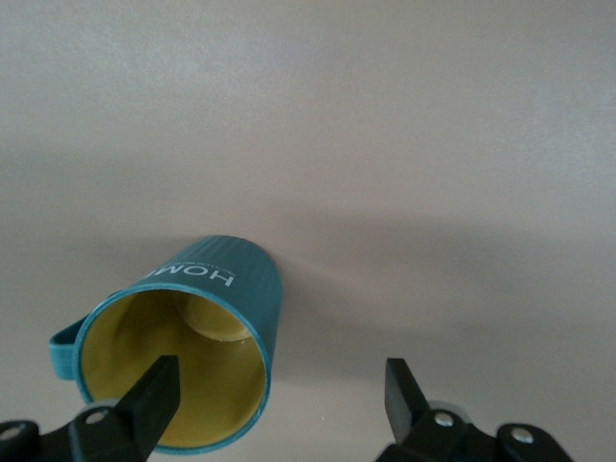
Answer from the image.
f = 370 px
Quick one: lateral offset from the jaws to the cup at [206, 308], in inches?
2.3 in to the left
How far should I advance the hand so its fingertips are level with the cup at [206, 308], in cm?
9.1 cm
